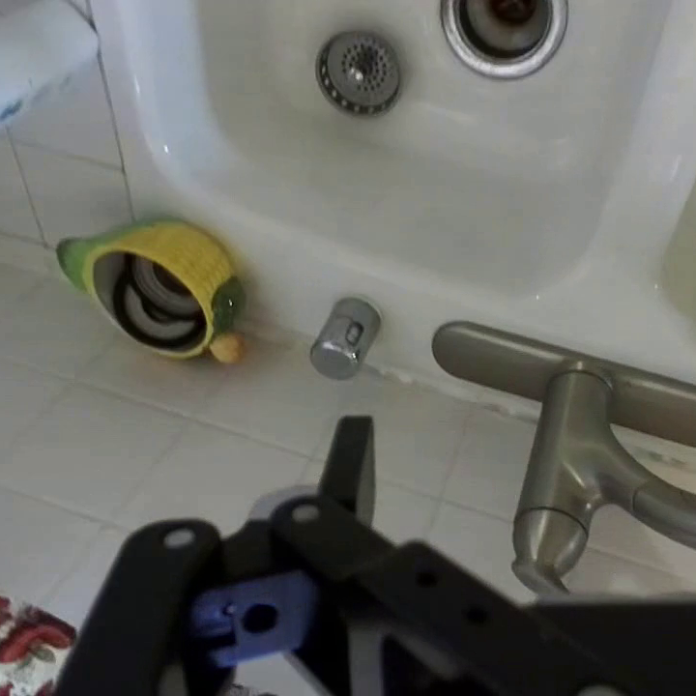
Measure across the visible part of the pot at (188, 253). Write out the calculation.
True size ~ 10.8 cm
Edges: (145, 345), (155, 218)
Apparent size = sqrt((155 - 145)**2 + (345 - 218)**2) = 127 px
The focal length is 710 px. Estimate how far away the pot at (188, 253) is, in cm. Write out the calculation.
Depth = focal length * true size / apparent size = 710 * 10.8 / 127 = 60.4 cm
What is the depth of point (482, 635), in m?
0.082
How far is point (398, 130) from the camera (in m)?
0.553
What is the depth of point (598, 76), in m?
0.481
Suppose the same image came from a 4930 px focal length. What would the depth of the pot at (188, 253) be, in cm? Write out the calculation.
Depth = focal length * true size / apparent size = 4930 * 10.8 / 127 = 419.2 cm
